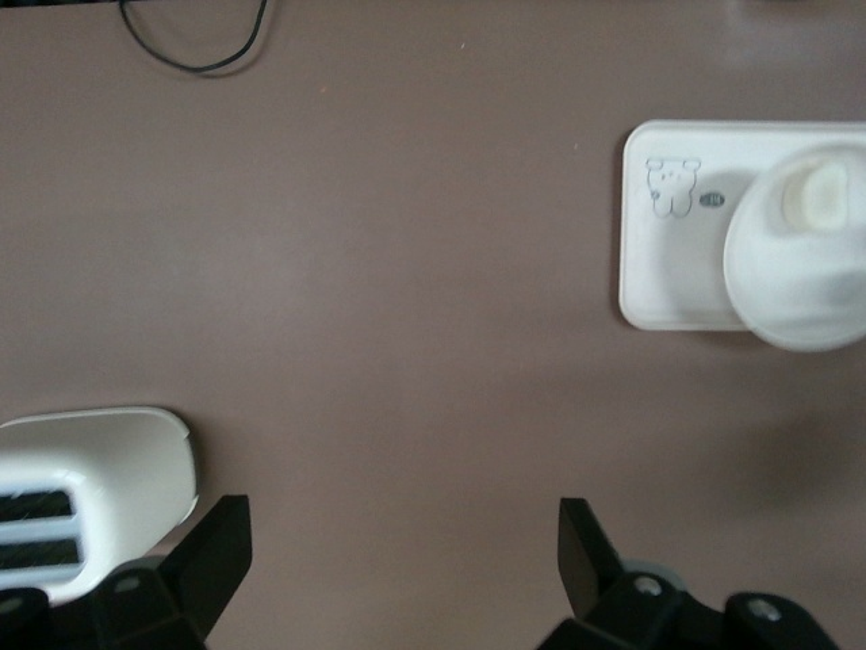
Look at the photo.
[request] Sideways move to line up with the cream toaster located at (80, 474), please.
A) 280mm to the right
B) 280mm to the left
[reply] B
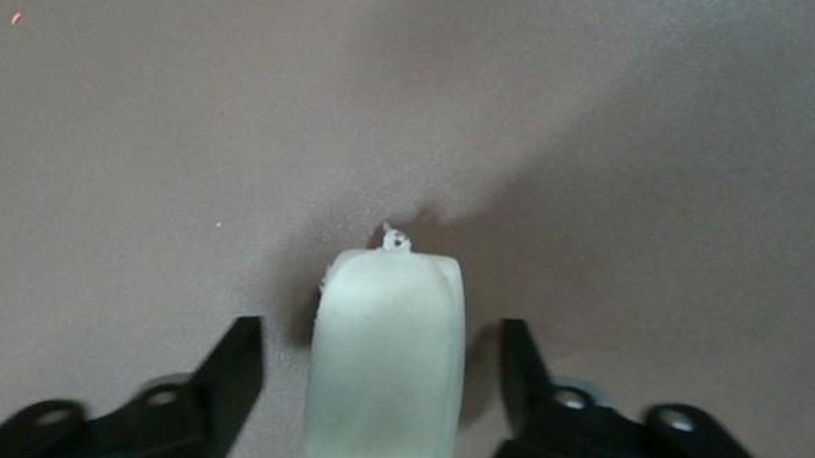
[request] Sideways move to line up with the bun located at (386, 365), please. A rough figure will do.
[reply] 4mm to the right.
